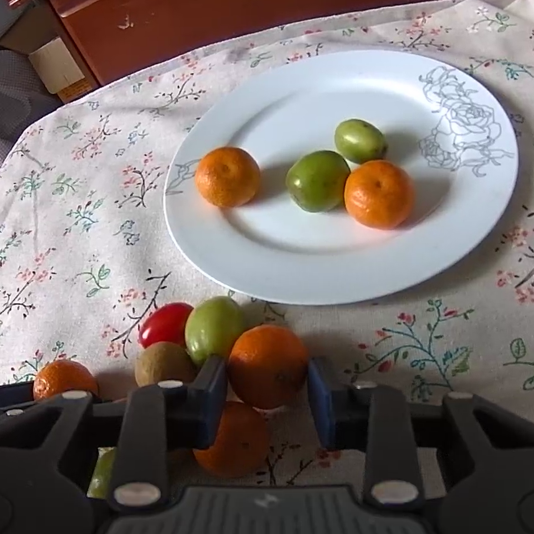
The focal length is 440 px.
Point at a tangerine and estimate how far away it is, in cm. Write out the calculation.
Location: (380, 189)
Endpoints: (344, 194), (414, 194)
Apparent span = 414 − 344 = 70 px
Real span ≈ 3.2 cm
Depth = focal length × real span ÷ apparent span = 440 × 3.2 ÷ 70 = 20.1 cm
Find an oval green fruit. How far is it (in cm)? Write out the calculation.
Location: (360, 142)
Endpoints: (334, 141), (386, 141)
Apparent span = 386 − 334 = 52 px
Real span ≈ 2.7 cm
Depth = focal length × real span ÷ apparent span = 440 × 2.7 ÷ 52 = 22.8 cm
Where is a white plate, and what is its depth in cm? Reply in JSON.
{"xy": [446, 128], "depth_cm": 22.9}
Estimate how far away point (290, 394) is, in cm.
14.1
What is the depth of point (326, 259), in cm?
20.2
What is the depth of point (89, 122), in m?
0.386
